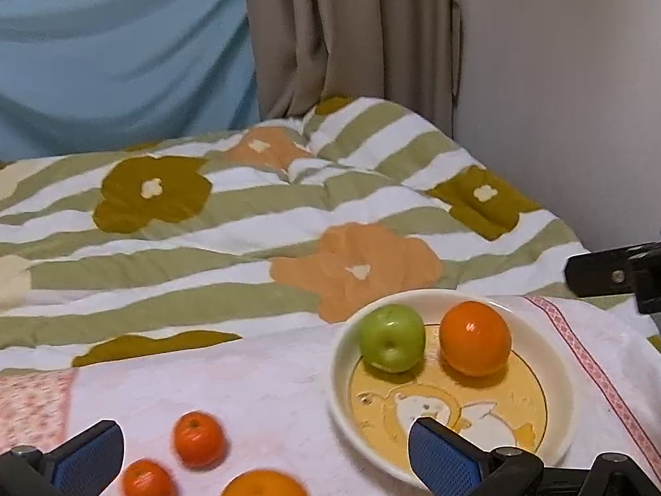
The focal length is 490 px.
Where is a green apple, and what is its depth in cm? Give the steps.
Pixel: (392, 337)
Opposite edges: (380, 307), (405, 373)
Size in the image = sqrt((405 - 380)^2 + (373 - 307)^2) = 71 px
Physical size ≈ 5.4 cm
Depth = focal length * physical size / size in the image = 490 * 5.4 / 71 = 37.3 cm
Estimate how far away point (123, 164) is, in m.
1.035
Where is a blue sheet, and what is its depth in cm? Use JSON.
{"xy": [66, 60], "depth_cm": 123.1}
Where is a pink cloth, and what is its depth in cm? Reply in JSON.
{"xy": [274, 385], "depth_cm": 38.8}
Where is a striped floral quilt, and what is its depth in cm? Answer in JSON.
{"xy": [144, 255], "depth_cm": 84.5}
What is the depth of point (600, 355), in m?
0.376
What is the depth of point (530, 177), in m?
1.140
